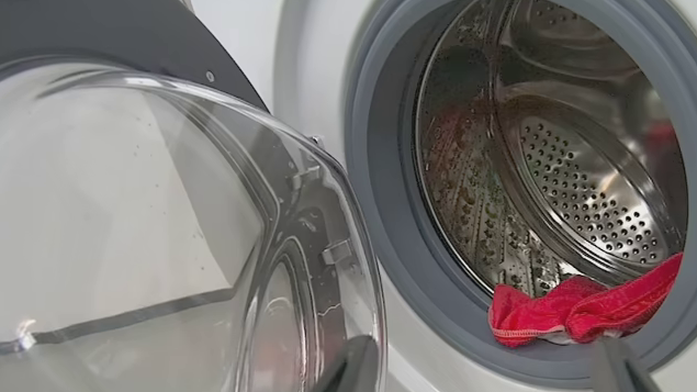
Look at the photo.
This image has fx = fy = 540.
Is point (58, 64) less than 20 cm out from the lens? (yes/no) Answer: no
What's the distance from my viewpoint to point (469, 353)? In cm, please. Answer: It's 49.0 cm away.
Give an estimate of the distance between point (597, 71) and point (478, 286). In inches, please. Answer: 13.3 in
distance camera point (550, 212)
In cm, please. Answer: It's 80.1 cm away.
